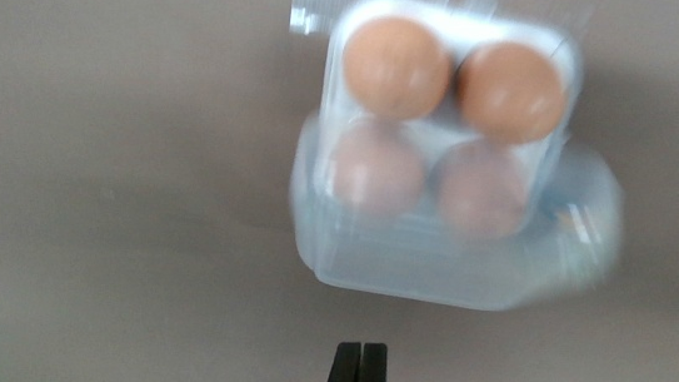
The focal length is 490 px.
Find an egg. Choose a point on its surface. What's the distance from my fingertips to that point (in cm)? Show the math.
Where the fingertips would meet: at (362, 373), depth ≈ 16.4 cm
Egg: at (395, 64), depth ≈ 17.6 cm
Ahead = object depth - fingertip depth = 17.6 - 16.4 = 1.2 cm
Right of the fingertips ≈ 1.1 cm
Down from the fingertips ≈ -10.8 cm
Total distance = √(ahead² + right² + down²) = √(1.2² + 1.1² + (-10.8)²) = 10.9 cm
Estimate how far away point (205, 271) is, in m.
0.283
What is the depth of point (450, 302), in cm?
28.8
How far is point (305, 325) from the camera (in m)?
0.301
